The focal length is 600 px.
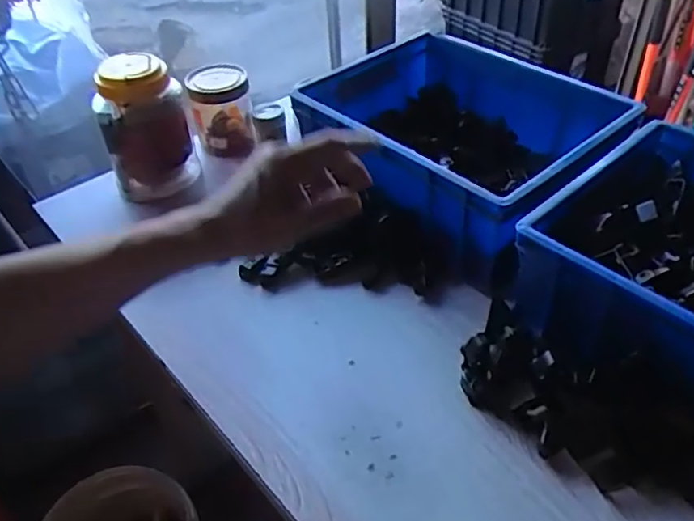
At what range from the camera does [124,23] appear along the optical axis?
2357mm

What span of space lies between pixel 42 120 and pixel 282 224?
818 mm

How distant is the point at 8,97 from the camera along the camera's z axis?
101.9cm

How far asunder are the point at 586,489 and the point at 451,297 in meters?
0.229

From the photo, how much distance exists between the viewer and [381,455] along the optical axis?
52.2 cm

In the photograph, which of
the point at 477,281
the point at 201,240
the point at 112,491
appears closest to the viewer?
the point at 201,240

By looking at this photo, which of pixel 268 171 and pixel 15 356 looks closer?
pixel 268 171

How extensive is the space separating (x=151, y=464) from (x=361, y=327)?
2.225 ft

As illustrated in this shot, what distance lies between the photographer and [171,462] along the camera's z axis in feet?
3.663

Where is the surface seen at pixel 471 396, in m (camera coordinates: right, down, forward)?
(0.115, 0.125, 0.553)

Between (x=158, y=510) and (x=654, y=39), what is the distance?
1.944 meters

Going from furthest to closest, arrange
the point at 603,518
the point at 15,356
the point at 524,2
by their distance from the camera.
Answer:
the point at 524,2, the point at 15,356, the point at 603,518

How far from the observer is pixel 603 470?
0.497 m

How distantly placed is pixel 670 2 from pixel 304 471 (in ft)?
6.342

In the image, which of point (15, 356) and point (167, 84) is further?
point (15, 356)

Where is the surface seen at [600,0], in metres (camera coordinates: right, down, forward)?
(0.910, -0.933, 2.162)

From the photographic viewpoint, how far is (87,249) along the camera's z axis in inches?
16.28

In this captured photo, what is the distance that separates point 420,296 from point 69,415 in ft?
3.211

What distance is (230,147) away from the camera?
0.843 meters

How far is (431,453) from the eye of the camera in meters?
0.524

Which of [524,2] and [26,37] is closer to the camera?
[26,37]

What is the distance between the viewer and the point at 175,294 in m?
0.667

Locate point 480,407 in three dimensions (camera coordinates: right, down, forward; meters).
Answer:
(0.122, 0.134, 0.549)
